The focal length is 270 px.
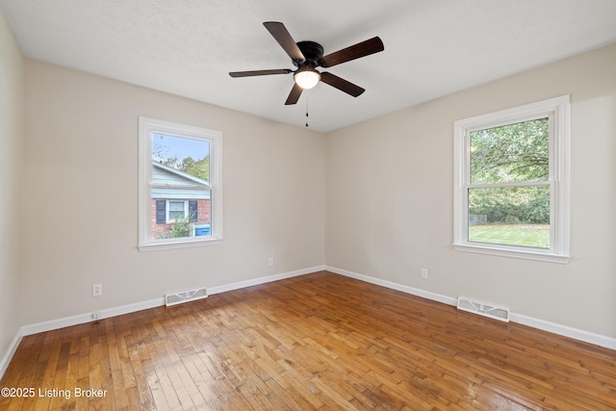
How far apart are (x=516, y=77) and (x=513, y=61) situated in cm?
36

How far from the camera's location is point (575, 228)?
8.38ft

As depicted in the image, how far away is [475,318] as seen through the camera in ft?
9.87

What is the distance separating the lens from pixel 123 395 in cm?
178

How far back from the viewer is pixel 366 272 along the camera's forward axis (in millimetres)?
4457

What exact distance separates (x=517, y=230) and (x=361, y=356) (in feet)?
7.41

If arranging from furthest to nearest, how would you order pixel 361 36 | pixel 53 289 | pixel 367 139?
pixel 367 139 > pixel 53 289 > pixel 361 36

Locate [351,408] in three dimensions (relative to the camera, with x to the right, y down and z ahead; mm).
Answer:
(276, 1280, 1672)

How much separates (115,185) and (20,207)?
30.5 inches

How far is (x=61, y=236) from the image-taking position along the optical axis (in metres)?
2.74

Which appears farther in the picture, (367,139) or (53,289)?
(367,139)

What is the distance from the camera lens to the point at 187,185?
360 centimetres

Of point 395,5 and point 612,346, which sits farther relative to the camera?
point 612,346

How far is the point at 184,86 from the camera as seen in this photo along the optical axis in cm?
318

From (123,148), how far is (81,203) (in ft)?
2.44

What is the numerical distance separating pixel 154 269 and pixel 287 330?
1870 millimetres

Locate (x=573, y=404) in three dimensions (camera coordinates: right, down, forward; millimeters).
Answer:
(1716, 1289, 1717)

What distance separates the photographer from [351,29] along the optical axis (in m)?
2.16

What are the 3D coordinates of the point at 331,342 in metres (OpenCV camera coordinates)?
(0.22, 1.28, 2.49)

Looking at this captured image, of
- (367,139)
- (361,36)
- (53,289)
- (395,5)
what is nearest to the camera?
(395,5)

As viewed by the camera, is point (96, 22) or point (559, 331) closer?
point (96, 22)

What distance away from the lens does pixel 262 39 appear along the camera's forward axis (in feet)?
7.55

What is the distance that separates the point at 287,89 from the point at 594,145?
3.15 metres
